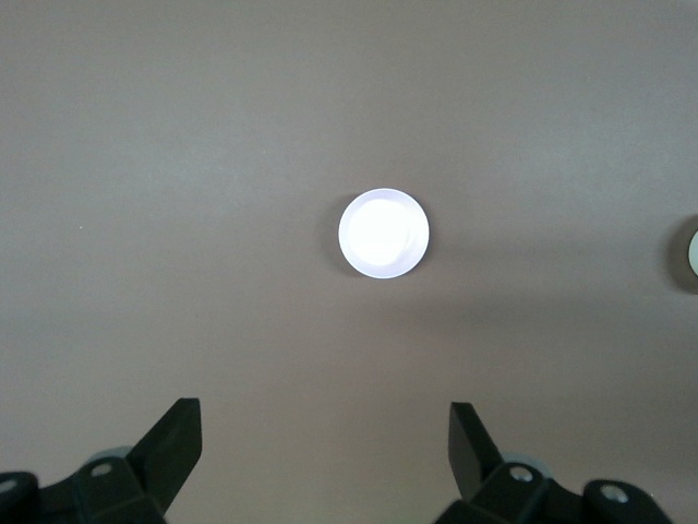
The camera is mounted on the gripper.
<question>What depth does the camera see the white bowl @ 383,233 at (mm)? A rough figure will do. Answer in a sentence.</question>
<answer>The white bowl @ 383,233 sits about 601 mm away.</answer>
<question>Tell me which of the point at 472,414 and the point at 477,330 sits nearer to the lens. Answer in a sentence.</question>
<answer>The point at 472,414 is the nearer one.</answer>
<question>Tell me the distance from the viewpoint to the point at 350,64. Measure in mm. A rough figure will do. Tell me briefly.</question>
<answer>Looks like 570 mm.</answer>
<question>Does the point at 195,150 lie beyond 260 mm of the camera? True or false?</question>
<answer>True.</answer>
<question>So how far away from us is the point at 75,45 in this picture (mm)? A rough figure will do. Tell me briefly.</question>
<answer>Estimated at 564 mm.</answer>
